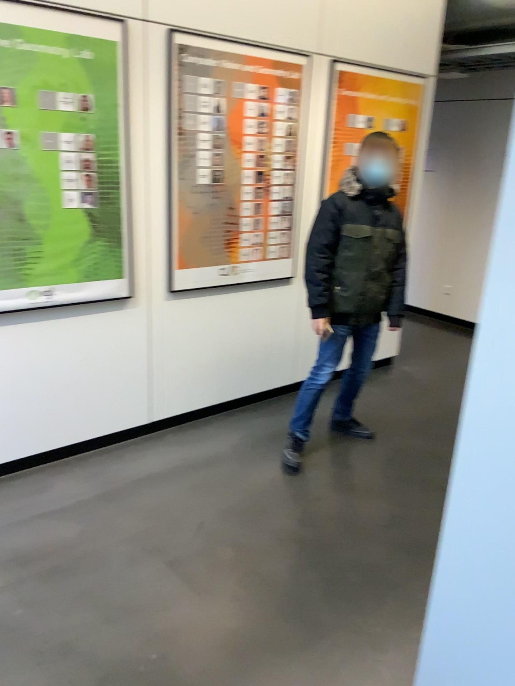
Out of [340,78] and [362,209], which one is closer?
[362,209]

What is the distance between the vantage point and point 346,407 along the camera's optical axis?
11.0 ft

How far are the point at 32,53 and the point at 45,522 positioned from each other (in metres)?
2.02

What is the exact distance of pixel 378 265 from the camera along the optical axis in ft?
9.64

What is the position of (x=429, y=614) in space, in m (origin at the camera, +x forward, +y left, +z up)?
(1.46, -0.44, -0.71)

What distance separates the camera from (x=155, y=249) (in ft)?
9.88

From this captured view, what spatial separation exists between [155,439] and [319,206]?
5.23 feet

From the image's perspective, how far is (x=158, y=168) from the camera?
2908 millimetres

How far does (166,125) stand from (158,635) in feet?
7.50

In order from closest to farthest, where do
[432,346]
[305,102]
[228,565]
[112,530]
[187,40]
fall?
[228,565] → [112,530] → [187,40] → [305,102] → [432,346]

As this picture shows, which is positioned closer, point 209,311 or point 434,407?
point 209,311

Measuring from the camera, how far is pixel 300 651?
1.93 meters

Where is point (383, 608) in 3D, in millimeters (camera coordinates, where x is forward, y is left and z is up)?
(2131, -475, -1021)

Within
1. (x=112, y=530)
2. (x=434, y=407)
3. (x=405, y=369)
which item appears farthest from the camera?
(x=405, y=369)

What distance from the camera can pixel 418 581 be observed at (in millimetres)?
2309

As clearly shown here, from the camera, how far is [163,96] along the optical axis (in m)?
2.83

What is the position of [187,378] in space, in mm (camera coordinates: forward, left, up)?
(3432, 414, -255)

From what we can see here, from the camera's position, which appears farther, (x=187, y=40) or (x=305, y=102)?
(x=305, y=102)

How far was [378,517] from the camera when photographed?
2660 mm

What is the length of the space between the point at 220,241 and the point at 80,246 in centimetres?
84

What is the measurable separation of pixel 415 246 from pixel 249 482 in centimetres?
255

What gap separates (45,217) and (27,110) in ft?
1.50

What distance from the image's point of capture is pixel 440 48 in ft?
12.9
